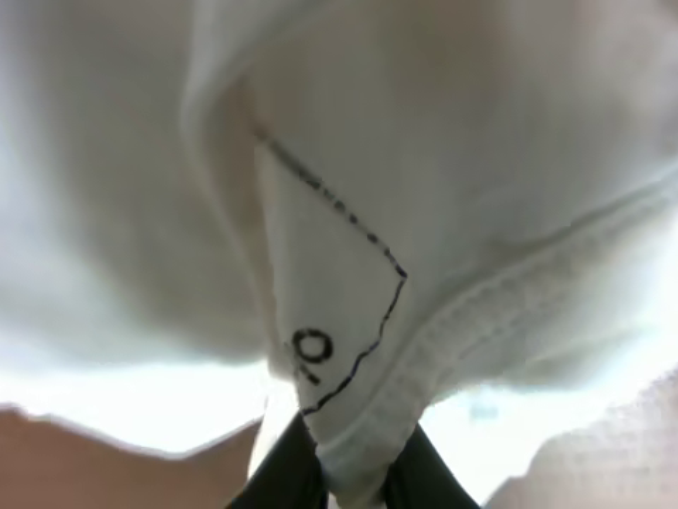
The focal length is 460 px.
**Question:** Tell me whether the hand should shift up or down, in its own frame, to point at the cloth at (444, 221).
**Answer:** up

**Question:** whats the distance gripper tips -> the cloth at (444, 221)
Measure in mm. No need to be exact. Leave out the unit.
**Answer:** 54

